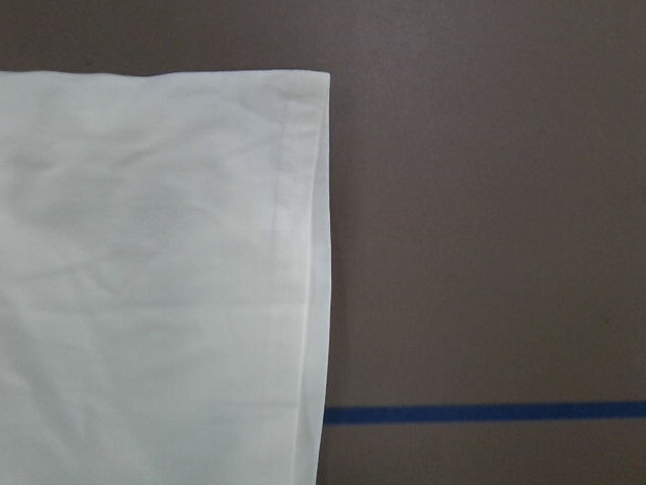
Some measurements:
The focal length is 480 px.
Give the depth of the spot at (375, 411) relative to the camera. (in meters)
0.259 m
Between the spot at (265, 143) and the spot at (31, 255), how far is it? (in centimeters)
12.7 cm
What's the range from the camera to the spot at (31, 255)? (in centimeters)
23.4 cm
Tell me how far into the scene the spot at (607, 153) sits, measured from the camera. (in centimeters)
27.2 cm
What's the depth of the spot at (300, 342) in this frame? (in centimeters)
24.9 cm
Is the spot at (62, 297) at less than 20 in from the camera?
Yep
